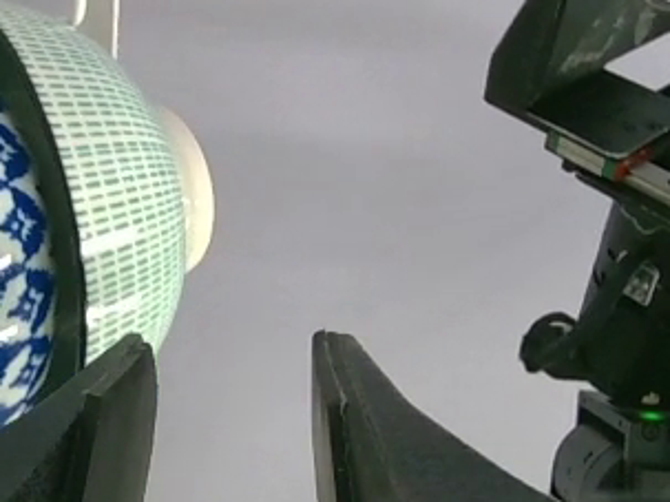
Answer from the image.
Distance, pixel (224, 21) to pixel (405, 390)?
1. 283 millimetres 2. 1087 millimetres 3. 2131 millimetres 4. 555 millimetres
1
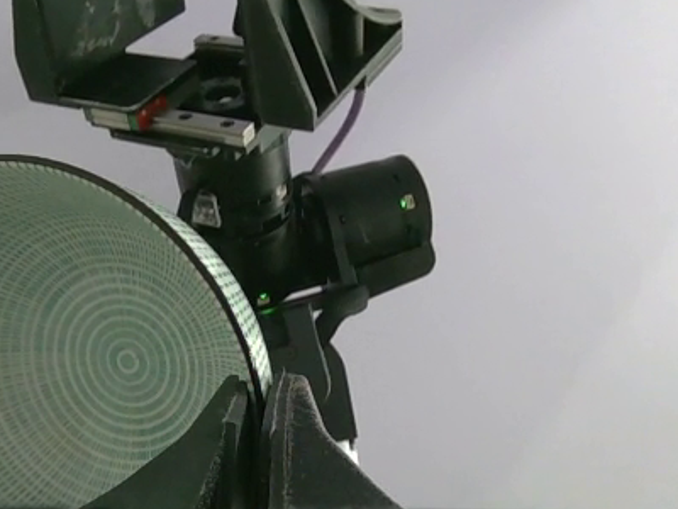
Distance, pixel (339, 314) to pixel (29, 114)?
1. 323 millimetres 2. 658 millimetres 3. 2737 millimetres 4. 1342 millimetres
1
